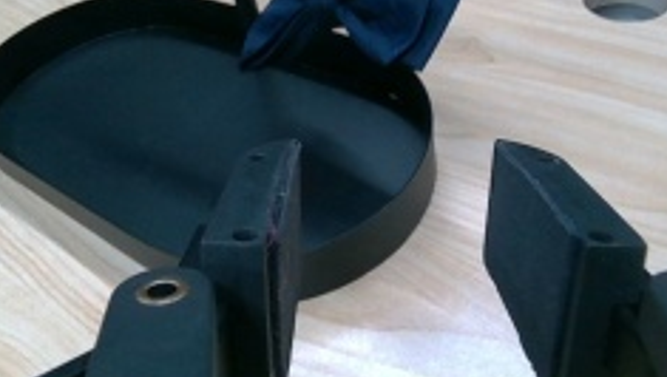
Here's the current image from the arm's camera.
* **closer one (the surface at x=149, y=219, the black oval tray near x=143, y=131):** surface at x=149, y=219
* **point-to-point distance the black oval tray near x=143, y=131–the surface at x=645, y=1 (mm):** 319
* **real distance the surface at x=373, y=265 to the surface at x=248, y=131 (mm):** 116
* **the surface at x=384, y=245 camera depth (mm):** 255
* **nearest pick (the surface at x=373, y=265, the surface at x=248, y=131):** surface at x=373, y=265
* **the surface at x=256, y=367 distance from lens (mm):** 77
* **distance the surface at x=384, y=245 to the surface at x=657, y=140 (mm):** 141
